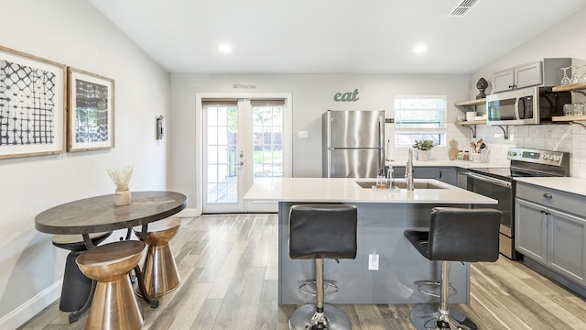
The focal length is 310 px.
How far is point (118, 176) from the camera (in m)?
2.365
